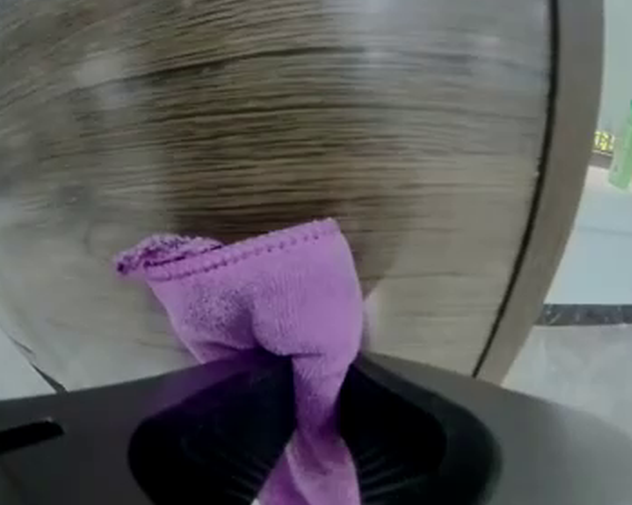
**camera to the purple cloth at (267,306) distance pls
(Unit: millimetres) Tell me briefly.**
It's 90 millimeters away.

**Is the spot at pixel (455,256) out past 140 millimeters from the camera?**
Nope

**Could you estimate how far the sink cabinet at (274,58) is from the camera (millimetres)? Tell me briefly.**
Its depth is about 65 millimeters.

**Need to know the nearer one: the spot at pixel (450,58) or the spot at pixel (502,346). Tell me briefly.**
The spot at pixel (450,58).

